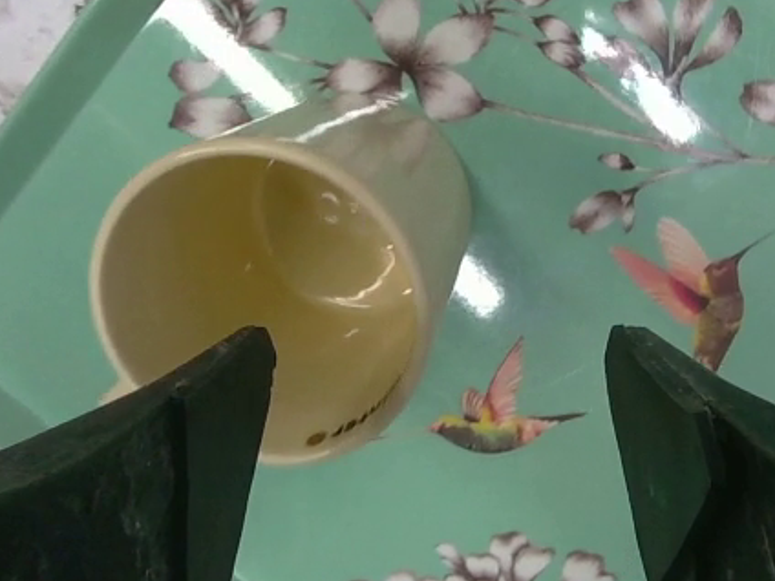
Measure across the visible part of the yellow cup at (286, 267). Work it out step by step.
Physical span ≈ 7.6 cm
Opposite edges: (112, 204), (435, 321)
Apparent span = sqrt((435 - 112)^2 + (321 - 204)^2) = 344 px
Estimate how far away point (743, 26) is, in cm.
22.4
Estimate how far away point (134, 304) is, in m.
0.18
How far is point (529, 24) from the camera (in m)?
0.23
